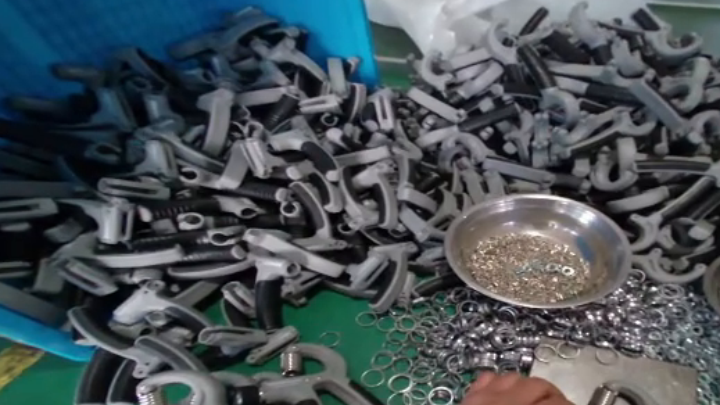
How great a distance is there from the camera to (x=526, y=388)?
28.3cm

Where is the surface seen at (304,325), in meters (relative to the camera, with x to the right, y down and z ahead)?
(-0.057, 0.175, 0.463)

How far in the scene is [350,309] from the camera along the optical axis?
18.32 inches

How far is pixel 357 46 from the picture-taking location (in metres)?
0.693

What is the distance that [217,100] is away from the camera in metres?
0.568

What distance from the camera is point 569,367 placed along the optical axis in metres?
0.338

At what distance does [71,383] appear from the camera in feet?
1.495

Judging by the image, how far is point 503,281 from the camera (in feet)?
1.381

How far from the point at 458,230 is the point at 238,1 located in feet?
1.842

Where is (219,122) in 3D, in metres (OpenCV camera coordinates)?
(-0.145, -0.112, 0.569)

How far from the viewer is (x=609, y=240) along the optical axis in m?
0.407

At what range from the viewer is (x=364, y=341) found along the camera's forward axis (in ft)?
1.406

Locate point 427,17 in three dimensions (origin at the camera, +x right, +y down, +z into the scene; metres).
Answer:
(0.142, -0.456, 0.911)

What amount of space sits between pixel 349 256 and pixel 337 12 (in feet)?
1.438
